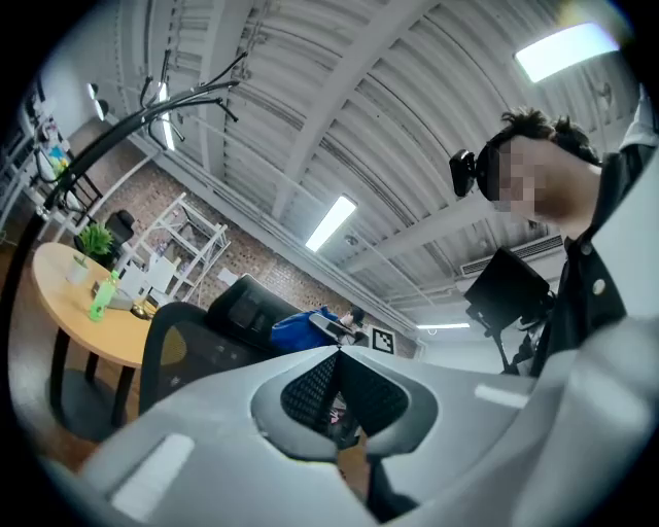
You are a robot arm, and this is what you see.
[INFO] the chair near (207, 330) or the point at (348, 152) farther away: point at (348, 152)
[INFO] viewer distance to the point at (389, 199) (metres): 1.80
